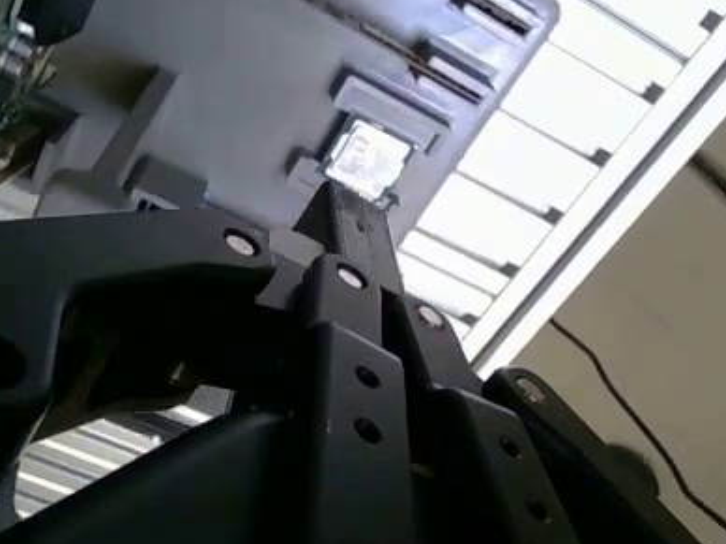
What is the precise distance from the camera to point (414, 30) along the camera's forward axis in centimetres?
34.0

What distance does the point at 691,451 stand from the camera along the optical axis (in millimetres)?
1681

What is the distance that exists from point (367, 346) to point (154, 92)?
255 millimetres

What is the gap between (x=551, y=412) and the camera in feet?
0.381

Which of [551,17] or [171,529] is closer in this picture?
[171,529]

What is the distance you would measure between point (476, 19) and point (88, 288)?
0.961 feet

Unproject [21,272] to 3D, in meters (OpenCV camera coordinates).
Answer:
(-0.038, 0.000, 0.079)

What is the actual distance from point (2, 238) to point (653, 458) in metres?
1.787

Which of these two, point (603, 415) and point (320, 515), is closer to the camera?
point (320, 515)

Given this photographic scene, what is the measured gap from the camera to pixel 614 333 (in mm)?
1481

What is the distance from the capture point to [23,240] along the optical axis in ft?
0.276

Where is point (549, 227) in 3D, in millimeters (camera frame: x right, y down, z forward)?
(101, -25, 410)

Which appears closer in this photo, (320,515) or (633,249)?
(320,515)

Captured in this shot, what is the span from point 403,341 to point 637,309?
1431 millimetres

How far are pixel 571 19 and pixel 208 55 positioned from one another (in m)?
0.171

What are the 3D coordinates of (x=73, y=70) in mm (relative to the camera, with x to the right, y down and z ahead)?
(-137, -96, 340)

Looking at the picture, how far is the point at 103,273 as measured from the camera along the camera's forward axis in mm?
87

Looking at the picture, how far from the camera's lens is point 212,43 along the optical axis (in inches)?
13.26

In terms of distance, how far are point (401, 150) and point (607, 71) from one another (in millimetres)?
107

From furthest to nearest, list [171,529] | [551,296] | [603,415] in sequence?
[603,415] → [551,296] → [171,529]

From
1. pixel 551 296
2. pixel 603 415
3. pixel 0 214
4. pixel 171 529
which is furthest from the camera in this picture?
pixel 603 415

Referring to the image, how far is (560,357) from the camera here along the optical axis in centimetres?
150.0

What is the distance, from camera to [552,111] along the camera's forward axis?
1.225 ft
